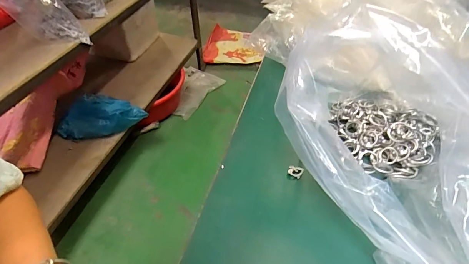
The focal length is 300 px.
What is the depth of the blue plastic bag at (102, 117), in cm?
106.1
